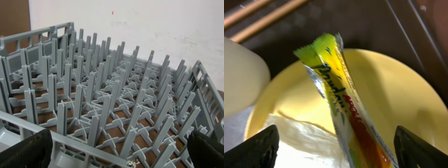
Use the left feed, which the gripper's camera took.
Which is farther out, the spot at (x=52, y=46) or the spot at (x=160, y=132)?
I'd go with the spot at (x=52, y=46).
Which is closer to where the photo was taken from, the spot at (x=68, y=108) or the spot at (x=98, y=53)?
Pretty sure it's the spot at (x=68, y=108).
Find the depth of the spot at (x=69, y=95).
Somewhere near 34.9 centimetres.
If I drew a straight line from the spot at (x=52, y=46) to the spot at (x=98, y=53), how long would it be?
~15.5 centimetres
